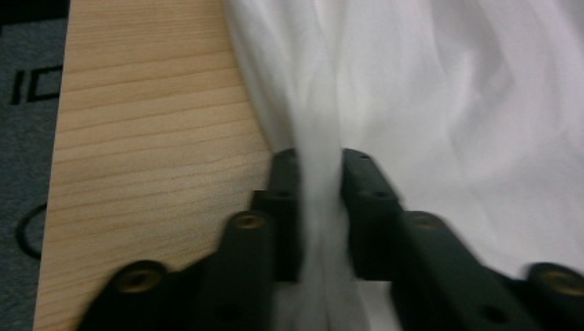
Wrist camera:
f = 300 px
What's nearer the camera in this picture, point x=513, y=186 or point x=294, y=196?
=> point x=294, y=196
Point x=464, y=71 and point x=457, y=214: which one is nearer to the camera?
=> point x=457, y=214
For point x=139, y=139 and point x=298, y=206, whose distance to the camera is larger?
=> point x=139, y=139
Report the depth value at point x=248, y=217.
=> 7.4 cm
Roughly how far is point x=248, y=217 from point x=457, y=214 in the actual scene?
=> 9.4 cm
